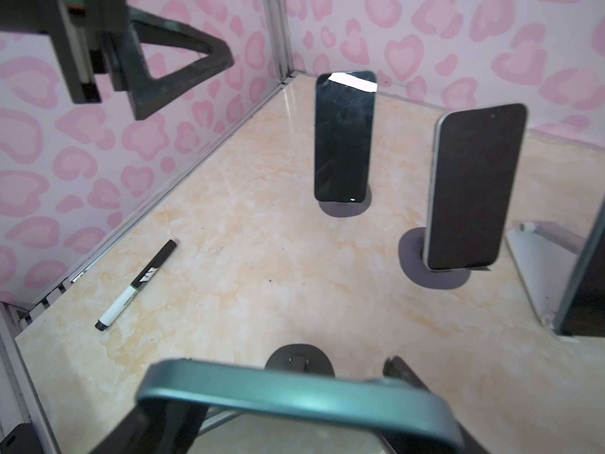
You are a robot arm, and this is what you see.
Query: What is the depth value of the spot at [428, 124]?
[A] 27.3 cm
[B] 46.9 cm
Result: [B] 46.9 cm
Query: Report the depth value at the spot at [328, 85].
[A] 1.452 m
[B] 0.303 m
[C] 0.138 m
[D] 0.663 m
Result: [B] 0.303 m
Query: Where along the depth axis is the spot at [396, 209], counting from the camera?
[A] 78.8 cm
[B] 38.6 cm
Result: [B] 38.6 cm
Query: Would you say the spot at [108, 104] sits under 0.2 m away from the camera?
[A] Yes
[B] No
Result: [B] No
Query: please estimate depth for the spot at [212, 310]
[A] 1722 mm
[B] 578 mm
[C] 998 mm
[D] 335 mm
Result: [D] 335 mm
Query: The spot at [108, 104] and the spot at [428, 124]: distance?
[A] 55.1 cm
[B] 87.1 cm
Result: [A] 55.1 cm
